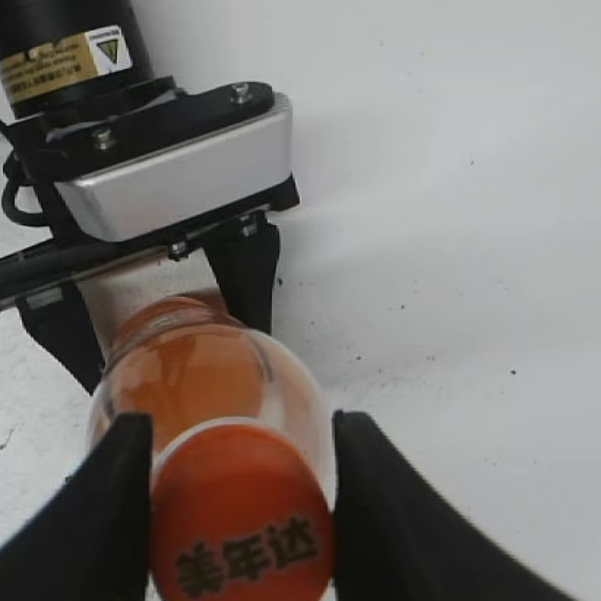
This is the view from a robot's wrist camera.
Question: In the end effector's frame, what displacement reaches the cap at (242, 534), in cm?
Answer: left 0.1; down 0.1; back 1.4

